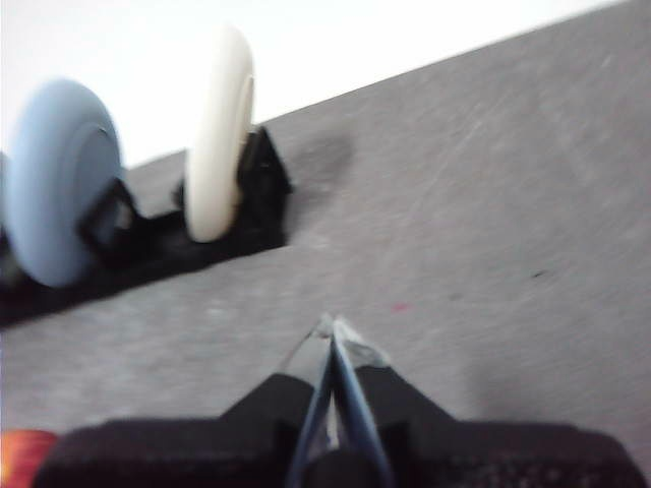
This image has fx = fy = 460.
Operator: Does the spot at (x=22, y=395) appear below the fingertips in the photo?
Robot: Yes.
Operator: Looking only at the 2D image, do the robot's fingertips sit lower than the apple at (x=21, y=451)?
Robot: No.
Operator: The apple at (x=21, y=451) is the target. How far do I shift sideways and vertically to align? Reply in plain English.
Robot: To line the gripper up with the apple at (x=21, y=451), it should move 0.155 metres to the left and 0.107 metres down.
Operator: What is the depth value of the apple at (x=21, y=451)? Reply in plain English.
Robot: The camera sees the apple at (x=21, y=451) at a depth of 0.227 metres.
